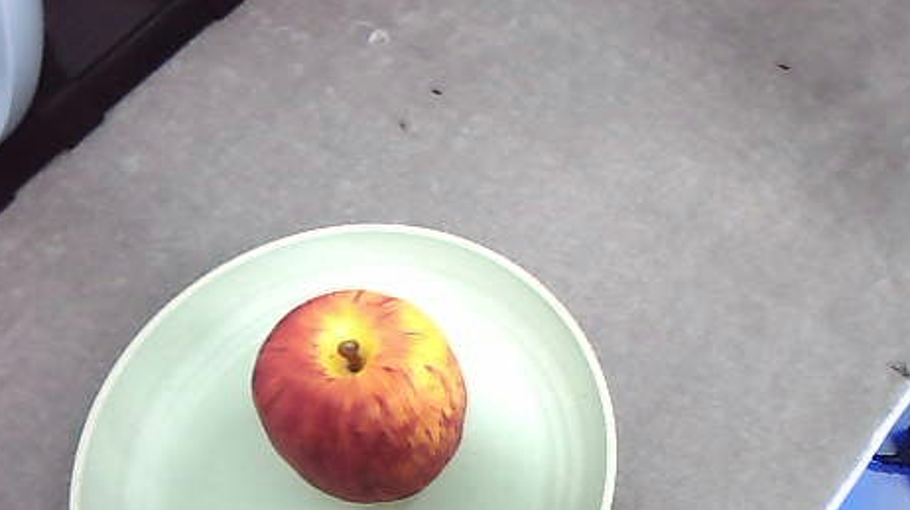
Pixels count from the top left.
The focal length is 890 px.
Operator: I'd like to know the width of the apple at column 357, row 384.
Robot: 7.6cm
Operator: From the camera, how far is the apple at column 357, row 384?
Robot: 29.5cm
